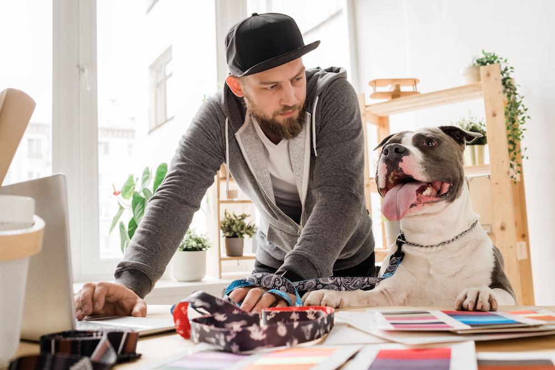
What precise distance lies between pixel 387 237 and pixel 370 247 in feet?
4.64

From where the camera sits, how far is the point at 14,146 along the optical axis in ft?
1.51

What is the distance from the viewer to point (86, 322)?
75cm

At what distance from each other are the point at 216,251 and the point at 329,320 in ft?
6.79

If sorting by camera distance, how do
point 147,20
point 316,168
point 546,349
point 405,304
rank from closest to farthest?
1. point 546,349
2. point 405,304
3. point 316,168
4. point 147,20

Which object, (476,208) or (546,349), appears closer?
(546,349)

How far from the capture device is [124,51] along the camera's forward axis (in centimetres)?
274

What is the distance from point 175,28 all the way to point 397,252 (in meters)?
2.58

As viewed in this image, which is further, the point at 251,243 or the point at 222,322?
the point at 251,243

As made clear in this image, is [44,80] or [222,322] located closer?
[222,322]

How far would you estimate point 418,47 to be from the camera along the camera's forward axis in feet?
11.5

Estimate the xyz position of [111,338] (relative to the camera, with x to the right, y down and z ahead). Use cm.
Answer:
(-19, 17, 47)

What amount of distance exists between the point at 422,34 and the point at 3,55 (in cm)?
303

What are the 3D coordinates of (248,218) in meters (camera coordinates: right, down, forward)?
(-0.22, 0.25, 3.18)

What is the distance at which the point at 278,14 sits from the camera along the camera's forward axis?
135cm

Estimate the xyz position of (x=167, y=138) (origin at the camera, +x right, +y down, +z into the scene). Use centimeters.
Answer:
(-78, -33, 293)

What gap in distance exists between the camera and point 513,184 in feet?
8.74

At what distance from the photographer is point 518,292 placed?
239cm

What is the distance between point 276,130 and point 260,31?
0.32m

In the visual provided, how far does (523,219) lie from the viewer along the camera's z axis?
2668 millimetres

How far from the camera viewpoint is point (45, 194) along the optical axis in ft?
1.74

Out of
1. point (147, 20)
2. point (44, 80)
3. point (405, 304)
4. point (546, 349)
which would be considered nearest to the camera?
point (546, 349)

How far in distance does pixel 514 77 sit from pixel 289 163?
7.10 feet
